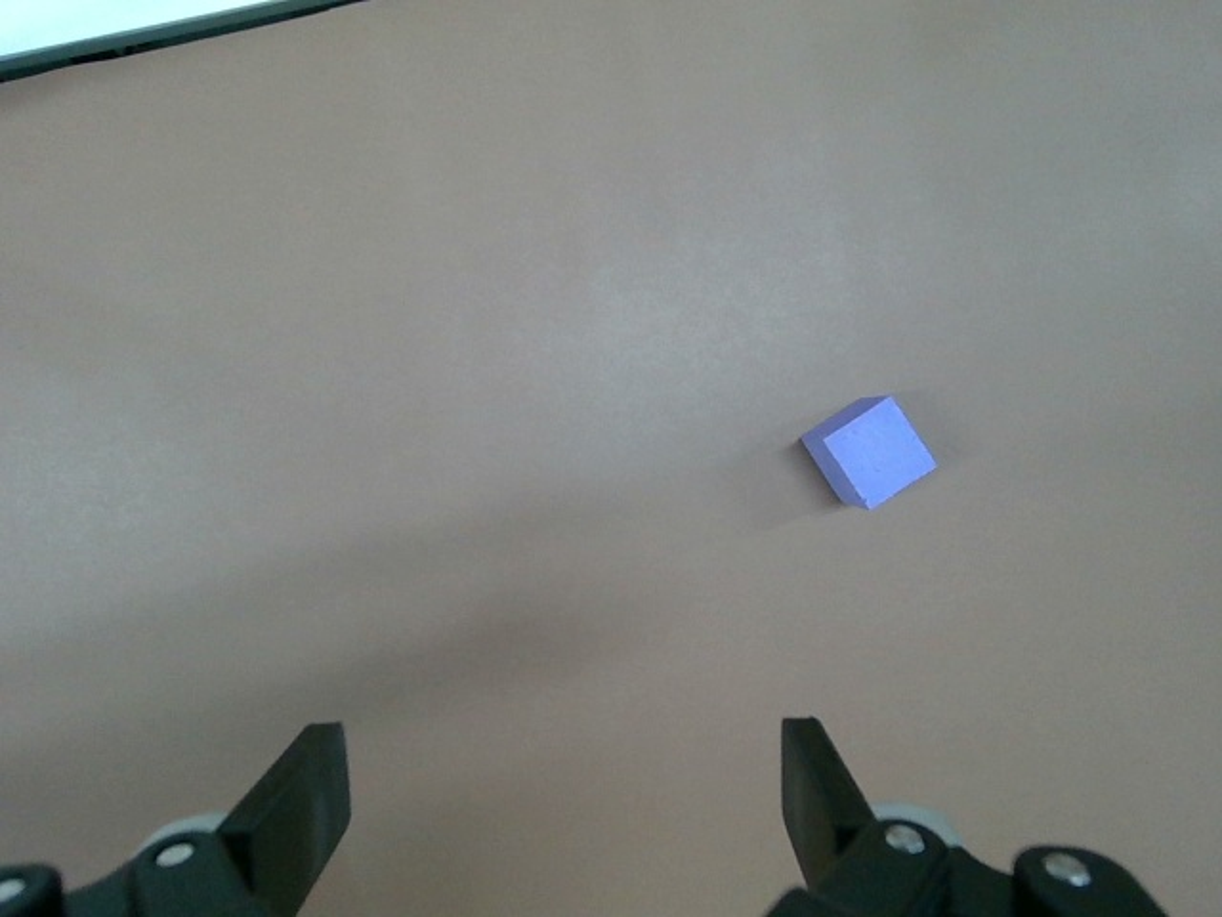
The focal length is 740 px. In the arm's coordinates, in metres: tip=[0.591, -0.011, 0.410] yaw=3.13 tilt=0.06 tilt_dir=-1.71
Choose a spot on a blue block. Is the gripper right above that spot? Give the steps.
Blue block: pixel (867, 449)
Where the gripper would land: (592, 509)
Error right in the picture ≈ 0.195 m
Error up in the picture ≈ 0.046 m
Picture right, in the arm's axes = (cos(yaw), sin(yaw)) = (cos(3.13), sin(3.13)) = (-1.000, 0.012)
Picture up, in the arm's axes = (-sin(yaw), cos(yaw)) = (-0.012, -1.000)
Move = error right × picture right + error up × picture up = 0.195 × (-1.000, 0.012) + 0.046 × (-0.012, -1.000) = (-0.196, -0.044) m
New position = tip + move = (0.591, -0.011) + (-0.196, -0.044) = (0.395, -0.055) m
Length of the move = √((-0.196)² + (-0.044)²) = 0.201 m
Lined up (within 0.02 m)? 0.201 ≥ 0.02, so no
